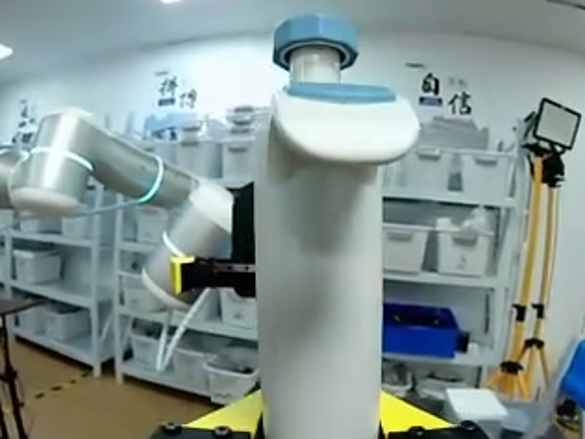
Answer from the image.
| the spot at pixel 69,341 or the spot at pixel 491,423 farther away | The spot at pixel 69,341 |
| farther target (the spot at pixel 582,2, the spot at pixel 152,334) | The spot at pixel 152,334 |
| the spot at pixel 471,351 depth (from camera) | 1.8 metres |
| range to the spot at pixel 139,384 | 2.4 metres |
